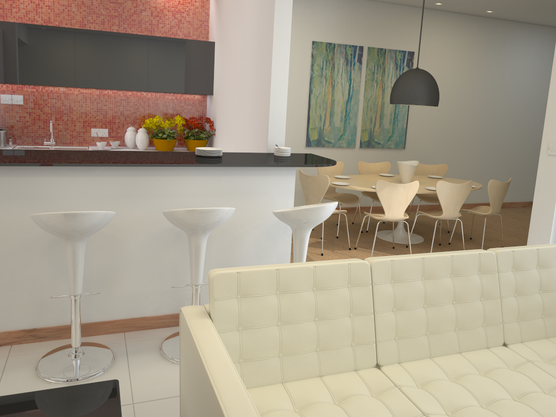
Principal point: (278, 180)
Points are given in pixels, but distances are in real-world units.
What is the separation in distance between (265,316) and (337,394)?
0.45 meters

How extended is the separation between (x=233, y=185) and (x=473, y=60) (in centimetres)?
593

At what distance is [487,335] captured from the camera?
252 cm

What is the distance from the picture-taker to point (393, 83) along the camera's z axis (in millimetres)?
7370

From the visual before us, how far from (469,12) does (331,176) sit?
11.8ft

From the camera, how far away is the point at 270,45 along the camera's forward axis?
411 cm

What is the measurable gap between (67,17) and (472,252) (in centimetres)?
524

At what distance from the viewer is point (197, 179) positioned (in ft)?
11.1

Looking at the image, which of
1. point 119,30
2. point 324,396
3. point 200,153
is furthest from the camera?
point 119,30

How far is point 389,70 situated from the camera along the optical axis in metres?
7.30

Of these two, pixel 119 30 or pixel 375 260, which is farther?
pixel 119 30

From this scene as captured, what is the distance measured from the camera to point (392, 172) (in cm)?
767

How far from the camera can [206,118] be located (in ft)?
20.4

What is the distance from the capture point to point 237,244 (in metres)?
3.58

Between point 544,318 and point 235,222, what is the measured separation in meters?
2.05

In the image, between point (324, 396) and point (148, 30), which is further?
point (148, 30)

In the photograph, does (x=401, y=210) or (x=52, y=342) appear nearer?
(x=52, y=342)

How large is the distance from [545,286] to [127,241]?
2607 mm

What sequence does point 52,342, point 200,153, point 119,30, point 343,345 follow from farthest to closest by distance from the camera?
point 119,30
point 200,153
point 52,342
point 343,345

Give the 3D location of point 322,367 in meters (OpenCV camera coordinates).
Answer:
(0.20, 0.85, 2.17)

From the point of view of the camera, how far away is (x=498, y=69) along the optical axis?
26.4ft

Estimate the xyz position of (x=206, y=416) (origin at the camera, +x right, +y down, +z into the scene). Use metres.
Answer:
(-0.24, 0.80, 1.64)

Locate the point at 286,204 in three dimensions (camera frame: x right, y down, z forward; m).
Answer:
(0.07, 0.19, 3.67)
